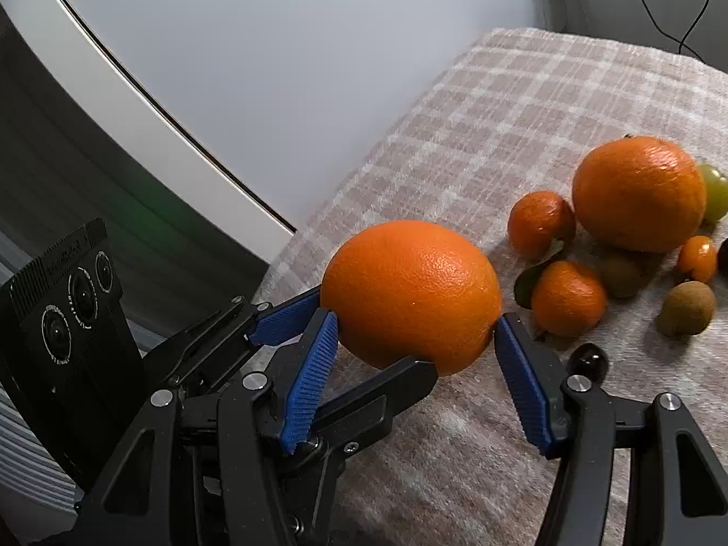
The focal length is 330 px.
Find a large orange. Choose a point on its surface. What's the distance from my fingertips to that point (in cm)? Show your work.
Where the fingertips would meet: at (416, 324), depth ≈ 12.9 cm
Large orange: at (405, 287), depth ≈ 10.7 cm
Forward = object depth − fingertip depth = 10.7 − 12.9 = -2.2 cm
Right of the fingertips ≈ -0.4 cm
Down from the fingertips ≈ -1.9 cm
Distance = √(forward² + right² + down²) = √((-2.2)² + (-0.4)² + (-1.9)²) = 2.9 cm
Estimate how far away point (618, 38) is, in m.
0.449
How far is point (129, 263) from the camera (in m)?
0.290
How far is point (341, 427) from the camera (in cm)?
8.7
